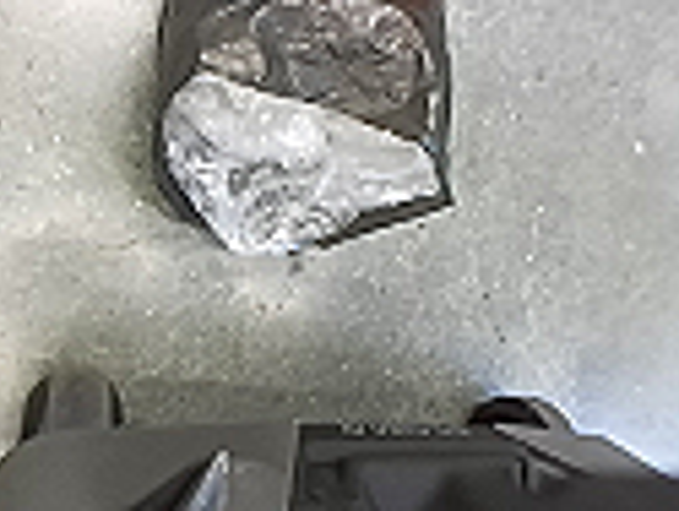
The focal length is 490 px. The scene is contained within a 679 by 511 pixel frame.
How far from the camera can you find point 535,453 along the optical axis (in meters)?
0.481

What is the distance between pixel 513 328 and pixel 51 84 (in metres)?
0.716

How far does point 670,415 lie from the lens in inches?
41.89

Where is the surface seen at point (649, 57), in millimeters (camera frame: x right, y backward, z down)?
(563, -959, -364)

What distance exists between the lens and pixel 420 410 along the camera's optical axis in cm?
71.2

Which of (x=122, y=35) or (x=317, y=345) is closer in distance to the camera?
(x=122, y=35)

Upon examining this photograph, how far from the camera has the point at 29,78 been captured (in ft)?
1.483

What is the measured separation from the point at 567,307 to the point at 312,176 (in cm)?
60.8

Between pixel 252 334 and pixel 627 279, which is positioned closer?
pixel 252 334

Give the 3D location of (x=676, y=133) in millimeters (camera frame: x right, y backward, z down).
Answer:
(648, -1020, -237)

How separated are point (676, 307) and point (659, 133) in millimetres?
347

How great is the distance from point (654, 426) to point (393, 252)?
2.423 ft

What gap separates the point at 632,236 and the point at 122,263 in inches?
35.35

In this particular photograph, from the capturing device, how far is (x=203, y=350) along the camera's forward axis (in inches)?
21.48

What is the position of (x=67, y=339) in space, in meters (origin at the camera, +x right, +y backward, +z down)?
(-0.278, -0.480, 0.086)

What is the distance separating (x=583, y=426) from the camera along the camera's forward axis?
0.925 m

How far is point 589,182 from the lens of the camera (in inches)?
35.15

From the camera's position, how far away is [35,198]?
461 mm

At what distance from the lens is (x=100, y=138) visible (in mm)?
485

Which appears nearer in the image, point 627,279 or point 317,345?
point 317,345

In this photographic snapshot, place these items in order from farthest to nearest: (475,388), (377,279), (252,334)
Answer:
(475,388), (377,279), (252,334)

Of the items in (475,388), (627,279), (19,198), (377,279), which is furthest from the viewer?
(627,279)

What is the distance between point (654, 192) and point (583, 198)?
208 mm
